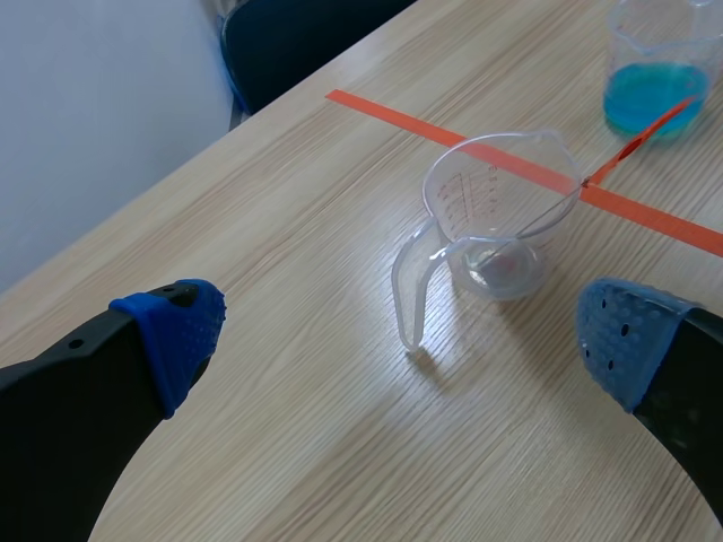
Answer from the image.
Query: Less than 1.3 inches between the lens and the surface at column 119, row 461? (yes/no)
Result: no
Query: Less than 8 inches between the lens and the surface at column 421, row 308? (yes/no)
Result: no
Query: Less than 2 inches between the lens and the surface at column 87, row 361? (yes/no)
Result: no
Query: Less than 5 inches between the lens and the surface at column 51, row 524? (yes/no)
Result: yes
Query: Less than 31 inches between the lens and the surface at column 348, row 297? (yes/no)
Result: yes
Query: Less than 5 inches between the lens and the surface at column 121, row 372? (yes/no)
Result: yes
